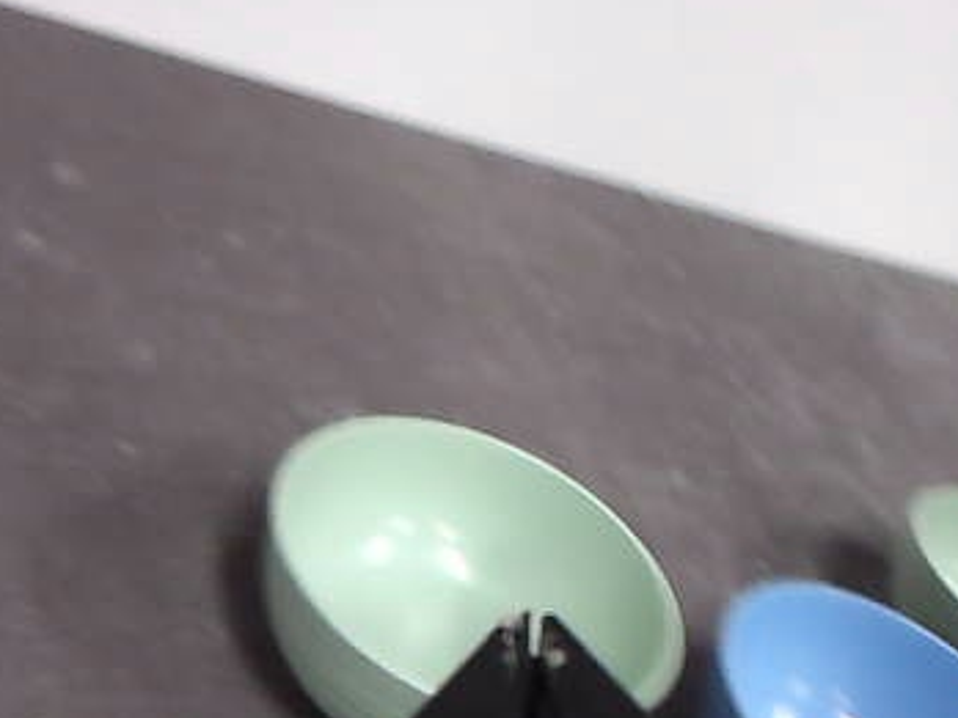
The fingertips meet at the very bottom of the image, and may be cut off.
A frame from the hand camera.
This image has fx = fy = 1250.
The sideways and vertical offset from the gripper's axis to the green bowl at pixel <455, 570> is 3 centimeters left and 14 centimeters down.
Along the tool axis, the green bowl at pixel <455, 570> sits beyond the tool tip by 29 centimeters.
